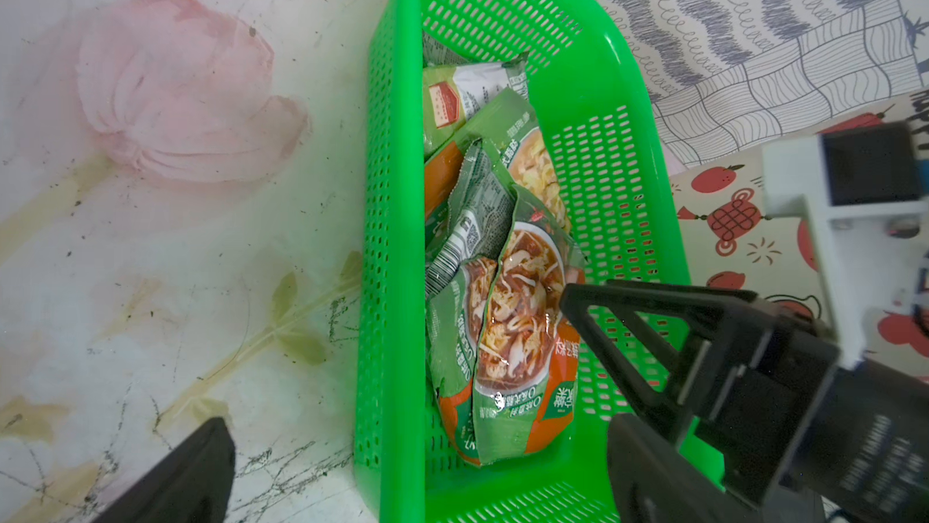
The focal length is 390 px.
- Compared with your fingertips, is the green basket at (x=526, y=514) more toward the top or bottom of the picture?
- bottom
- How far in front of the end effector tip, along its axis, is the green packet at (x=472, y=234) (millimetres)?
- 125 millimetres
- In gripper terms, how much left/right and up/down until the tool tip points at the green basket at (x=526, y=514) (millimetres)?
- 65 millimetres right, 170 millimetres down
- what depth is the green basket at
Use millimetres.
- 237 millimetres
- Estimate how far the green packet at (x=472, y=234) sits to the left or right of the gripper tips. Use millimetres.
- 28 millimetres right
